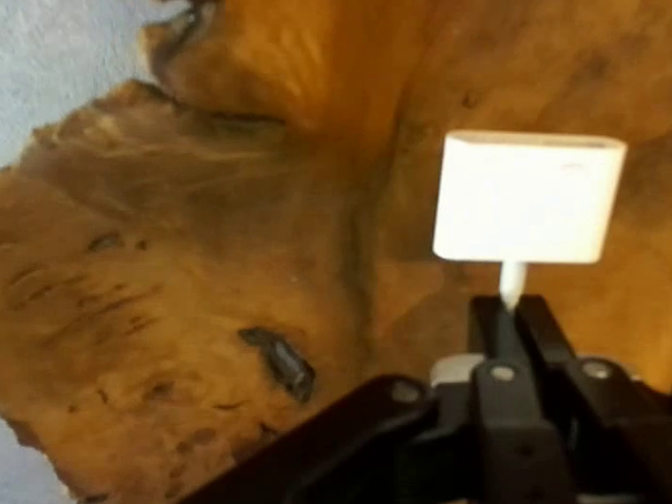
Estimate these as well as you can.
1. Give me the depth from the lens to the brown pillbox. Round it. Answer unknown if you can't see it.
unknown
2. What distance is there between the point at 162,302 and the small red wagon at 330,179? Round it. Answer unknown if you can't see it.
unknown
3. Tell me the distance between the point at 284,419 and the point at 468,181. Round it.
8 centimeters.
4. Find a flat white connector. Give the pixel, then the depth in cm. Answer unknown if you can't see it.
529,200, 14 centimeters
